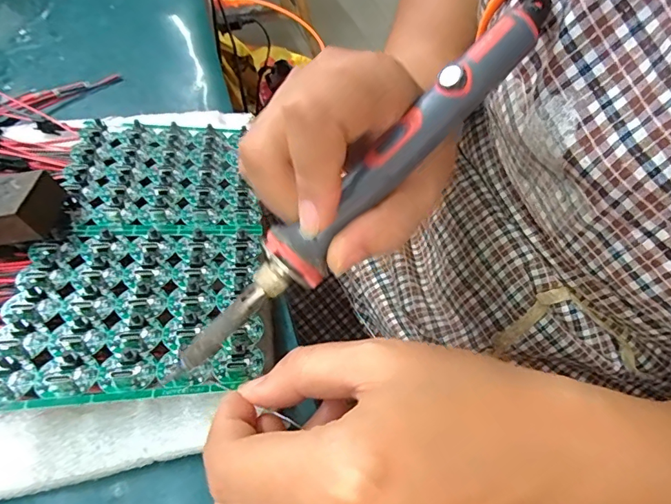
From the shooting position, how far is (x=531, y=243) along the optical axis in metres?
0.272

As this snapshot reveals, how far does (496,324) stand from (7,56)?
462 millimetres

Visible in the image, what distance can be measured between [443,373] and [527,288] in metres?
0.140

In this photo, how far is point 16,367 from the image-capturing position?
20.3 cm

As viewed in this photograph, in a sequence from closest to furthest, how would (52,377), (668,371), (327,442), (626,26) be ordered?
(327,442)
(626,26)
(52,377)
(668,371)

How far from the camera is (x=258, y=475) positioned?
5.29 inches

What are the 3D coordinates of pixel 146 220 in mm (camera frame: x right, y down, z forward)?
(-102, -17, 270)

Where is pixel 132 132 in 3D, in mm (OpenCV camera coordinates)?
(-128, -77, 320)

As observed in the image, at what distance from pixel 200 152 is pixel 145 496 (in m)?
0.201

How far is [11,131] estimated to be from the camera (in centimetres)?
35.1

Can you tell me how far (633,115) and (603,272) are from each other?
0.241ft

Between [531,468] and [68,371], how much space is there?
0.186m

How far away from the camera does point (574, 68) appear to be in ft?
0.574

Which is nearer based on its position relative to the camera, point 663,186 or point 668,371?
point 663,186

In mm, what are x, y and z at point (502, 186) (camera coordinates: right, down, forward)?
(109, -42, 279)

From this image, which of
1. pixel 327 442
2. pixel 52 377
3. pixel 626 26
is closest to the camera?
pixel 327 442

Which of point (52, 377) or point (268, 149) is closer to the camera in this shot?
point (268, 149)

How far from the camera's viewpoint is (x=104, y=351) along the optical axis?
0.212 metres

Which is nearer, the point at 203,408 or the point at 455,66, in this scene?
the point at 455,66

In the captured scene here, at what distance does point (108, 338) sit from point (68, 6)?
0.428 m

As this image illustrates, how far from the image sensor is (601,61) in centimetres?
16.9

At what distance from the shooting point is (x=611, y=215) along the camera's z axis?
0.573 ft

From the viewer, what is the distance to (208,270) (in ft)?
0.814
